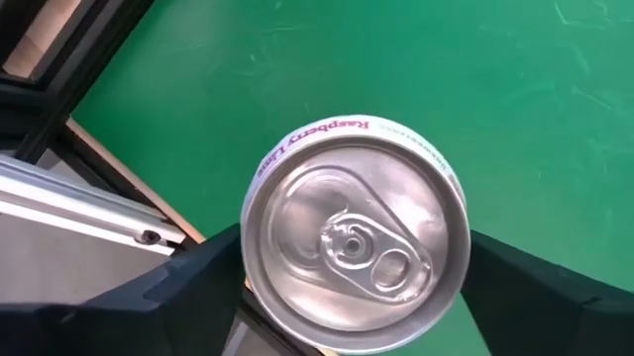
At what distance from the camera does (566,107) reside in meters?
0.181

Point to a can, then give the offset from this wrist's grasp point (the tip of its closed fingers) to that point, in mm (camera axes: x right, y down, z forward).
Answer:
[358,242], offset (0, -2, -21)

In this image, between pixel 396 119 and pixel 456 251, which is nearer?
pixel 456 251

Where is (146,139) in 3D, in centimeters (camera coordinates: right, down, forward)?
(-11.7, -2.8, 21.5)

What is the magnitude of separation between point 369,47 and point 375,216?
137 millimetres

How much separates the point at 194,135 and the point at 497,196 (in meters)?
0.193

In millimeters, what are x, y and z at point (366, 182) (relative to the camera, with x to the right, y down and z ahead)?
(12, 0, 87)

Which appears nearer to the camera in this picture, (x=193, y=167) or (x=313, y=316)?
(x=313, y=316)

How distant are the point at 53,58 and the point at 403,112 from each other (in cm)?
22.6

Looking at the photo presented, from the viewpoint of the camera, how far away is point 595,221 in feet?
0.609

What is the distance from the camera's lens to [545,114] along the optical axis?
18.2cm

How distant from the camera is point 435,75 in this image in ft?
0.615

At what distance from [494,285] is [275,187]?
0.063m

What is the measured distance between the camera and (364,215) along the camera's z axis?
0.088 m

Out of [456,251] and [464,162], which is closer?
[456,251]

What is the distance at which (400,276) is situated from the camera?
0.294 feet

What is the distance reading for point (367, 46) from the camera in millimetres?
191

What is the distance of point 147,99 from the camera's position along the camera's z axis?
0.213 meters
